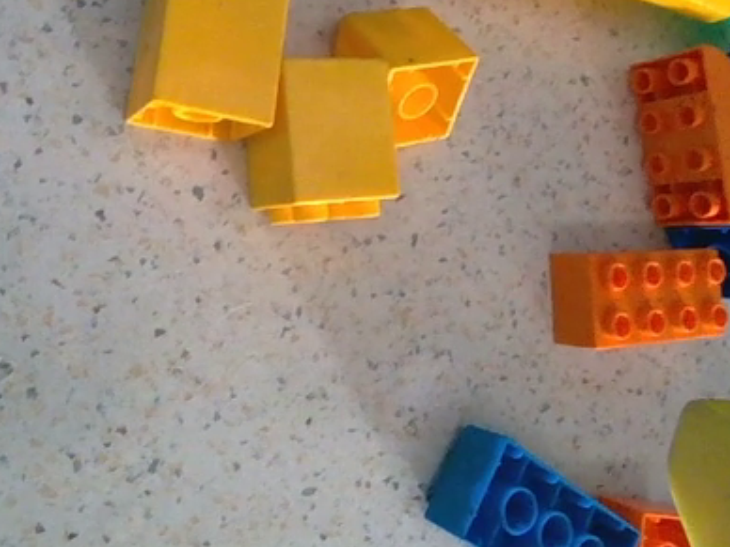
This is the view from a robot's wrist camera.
### Is a leftward move in the image the correct choice for getting from the orange lego near (x=616, y=299) to the blue brick near (x=497, y=497)?
A. no
B. yes
B. yes

### In pixel coordinates, is x of the blue brick near (x=497, y=497) minus x of the orange lego near (x=616, y=299) negative or positive?
A. positive
B. negative
B. negative

### After rotating the image 180 degrees, would the orange lego near (x=616, y=299) be shown higher than the blue brick near (x=497, y=497)?
A. no
B. yes
A. no

